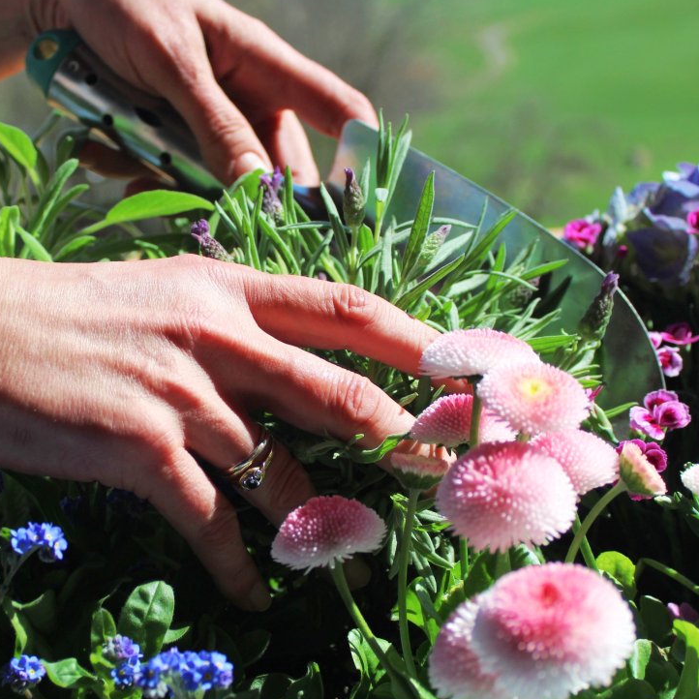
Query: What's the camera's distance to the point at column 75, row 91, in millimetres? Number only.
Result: 613
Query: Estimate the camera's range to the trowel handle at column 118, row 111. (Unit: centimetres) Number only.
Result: 61.4
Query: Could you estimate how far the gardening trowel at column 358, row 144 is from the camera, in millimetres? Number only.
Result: 600
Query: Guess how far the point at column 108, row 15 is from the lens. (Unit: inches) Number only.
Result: 23.7
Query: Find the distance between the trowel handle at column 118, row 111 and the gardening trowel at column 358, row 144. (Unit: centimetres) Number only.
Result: 10.1
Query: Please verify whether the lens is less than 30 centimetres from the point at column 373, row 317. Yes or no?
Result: No
